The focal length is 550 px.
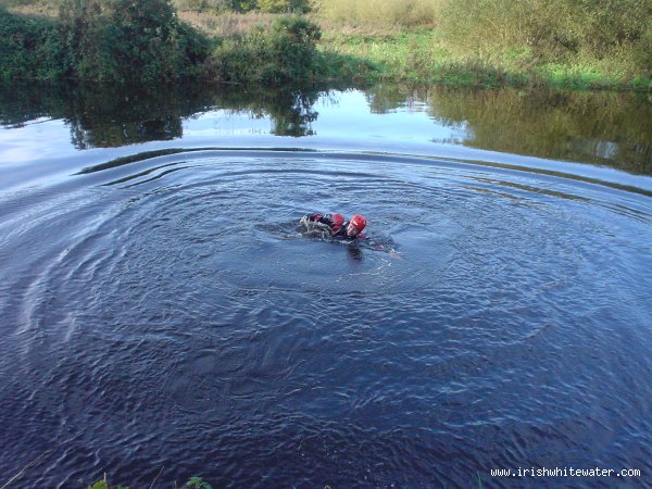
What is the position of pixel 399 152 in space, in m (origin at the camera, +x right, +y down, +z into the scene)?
(2.58, -3.23, 19.47)

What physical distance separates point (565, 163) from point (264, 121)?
12.5m

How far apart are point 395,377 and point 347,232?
4.46m

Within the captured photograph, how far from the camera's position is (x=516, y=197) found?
50.7 ft

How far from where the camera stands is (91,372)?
8.25 metres

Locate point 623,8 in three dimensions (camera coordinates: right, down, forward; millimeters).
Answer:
(18837, -14980, 35125)

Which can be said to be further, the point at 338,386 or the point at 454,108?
the point at 454,108

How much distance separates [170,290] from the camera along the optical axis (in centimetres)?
1030

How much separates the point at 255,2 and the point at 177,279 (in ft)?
176

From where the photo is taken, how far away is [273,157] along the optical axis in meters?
18.6

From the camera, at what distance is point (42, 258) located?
37.3 feet

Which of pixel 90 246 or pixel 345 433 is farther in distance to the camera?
pixel 90 246

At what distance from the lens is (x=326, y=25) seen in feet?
164

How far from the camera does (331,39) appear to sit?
4516 centimetres

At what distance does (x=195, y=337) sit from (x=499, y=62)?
3384 centimetres

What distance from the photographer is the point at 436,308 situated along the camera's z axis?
1002 cm

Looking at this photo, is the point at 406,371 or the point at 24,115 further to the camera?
the point at 24,115

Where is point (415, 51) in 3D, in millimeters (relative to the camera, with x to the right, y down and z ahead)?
(6516, -14020, 40281)

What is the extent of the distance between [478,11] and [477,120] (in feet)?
57.2

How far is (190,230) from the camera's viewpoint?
12.6m

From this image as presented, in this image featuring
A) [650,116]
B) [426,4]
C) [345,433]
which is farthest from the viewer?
[426,4]

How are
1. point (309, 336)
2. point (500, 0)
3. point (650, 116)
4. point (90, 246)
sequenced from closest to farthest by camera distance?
point (309, 336) → point (90, 246) → point (650, 116) → point (500, 0)

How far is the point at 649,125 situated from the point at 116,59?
28.8m
